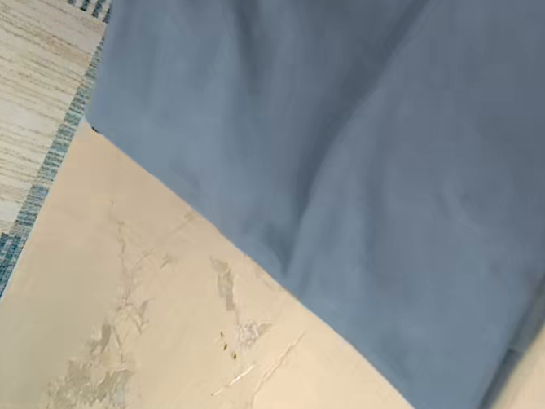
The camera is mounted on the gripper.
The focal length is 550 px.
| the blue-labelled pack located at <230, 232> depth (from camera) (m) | Not in view |
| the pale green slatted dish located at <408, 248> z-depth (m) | Not in frame |
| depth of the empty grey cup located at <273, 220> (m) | Empty grey cup not found |
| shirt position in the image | <414, 77> |
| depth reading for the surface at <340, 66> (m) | 0.242 |
